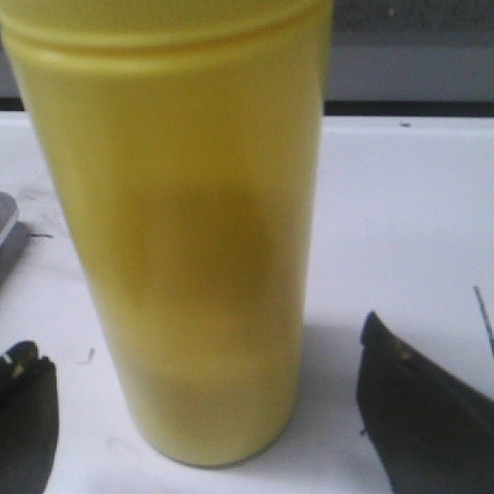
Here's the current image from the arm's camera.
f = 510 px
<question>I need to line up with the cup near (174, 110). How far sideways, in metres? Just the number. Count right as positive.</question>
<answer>-0.006</answer>
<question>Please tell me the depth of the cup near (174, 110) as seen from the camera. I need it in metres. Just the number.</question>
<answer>0.083</answer>
